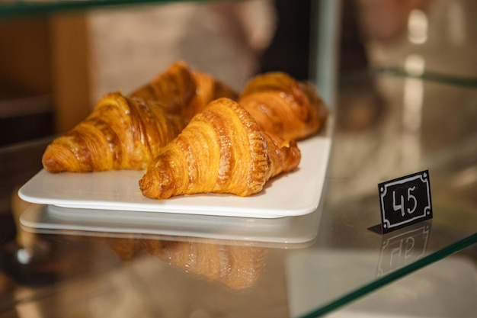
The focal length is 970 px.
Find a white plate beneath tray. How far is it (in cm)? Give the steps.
Pixel: (132, 200)
Opposite edges: (20, 197), (322, 186)
Size in pixels = √((322 - 20)² + (197 - 186)²) = 302 px
True size ≈ 25.3 cm
Distance = focal length · true size / size in pixels = 970 · 25.3 / 302 = 81.3 cm
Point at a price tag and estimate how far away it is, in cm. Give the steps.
Pixel: (404, 201)
Opposite edges: (381, 231), (428, 171)
Size in pixels = √((428 - 381)² + (231 - 171)²) = 76 px
True size ≈ 6.2 cm
Distance = focal length · true size / size in pixels = 970 · 6.2 / 76 = 79.1 cm
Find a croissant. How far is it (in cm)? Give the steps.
Pixel: (219, 155)
Opposite edges: (139, 180), (295, 142)
Size in pixels = √((295 - 139)² + (180 - 142)²) = 161 px
True size ≈ 13.3 cm
Distance = focal length · true size / size in pixels = 970 · 13.3 / 161 = 80.1 cm
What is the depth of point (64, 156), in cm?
85.2
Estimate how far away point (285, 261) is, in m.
0.744
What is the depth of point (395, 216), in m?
0.788
